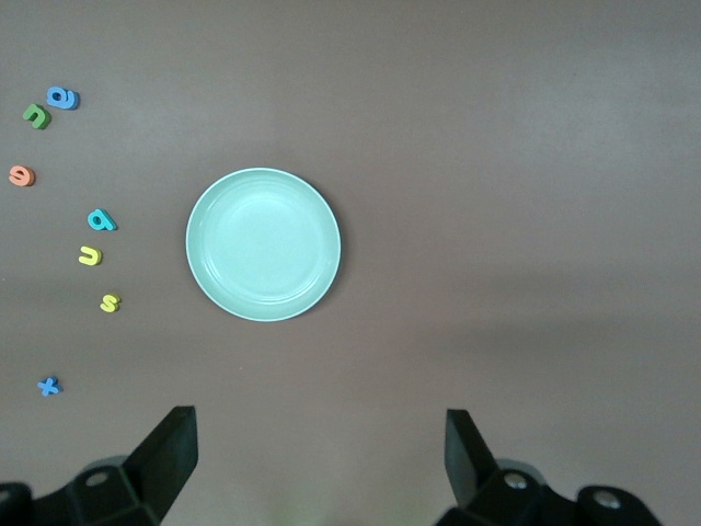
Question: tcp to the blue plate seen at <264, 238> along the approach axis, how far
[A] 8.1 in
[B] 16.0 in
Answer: B

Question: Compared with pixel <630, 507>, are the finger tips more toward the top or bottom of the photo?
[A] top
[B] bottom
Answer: A

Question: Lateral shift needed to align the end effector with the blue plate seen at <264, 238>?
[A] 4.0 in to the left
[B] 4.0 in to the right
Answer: A

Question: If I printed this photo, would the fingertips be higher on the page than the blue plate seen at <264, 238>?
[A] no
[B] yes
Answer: A

